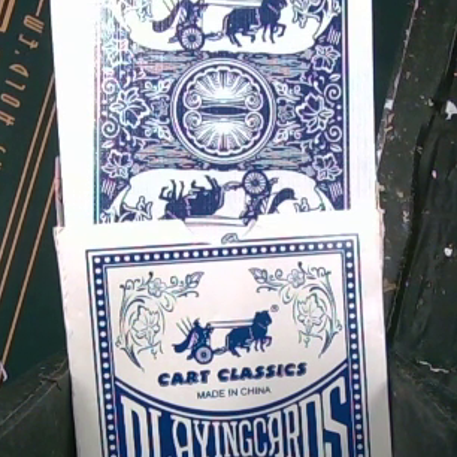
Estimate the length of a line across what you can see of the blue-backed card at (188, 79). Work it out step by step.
Physical size ~ 6.4 cm
Edge pixels: (58, 88), (371, 68)
Size in pixels = sqrt((371 - 58)**2 + (88 - 68)**2) = 314 px
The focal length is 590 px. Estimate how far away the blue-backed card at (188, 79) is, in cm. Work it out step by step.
Depth = focal length * physical size / size in pixels = 590 * 6.4 / 314 = 12.0 cm
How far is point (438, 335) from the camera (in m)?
0.38
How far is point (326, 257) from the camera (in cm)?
11.8
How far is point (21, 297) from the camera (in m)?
0.36
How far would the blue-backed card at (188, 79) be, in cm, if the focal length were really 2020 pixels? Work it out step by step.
Depth = focal length * physical size / size in pixels = 2020 * 6.4 / 314 = 41.2 cm
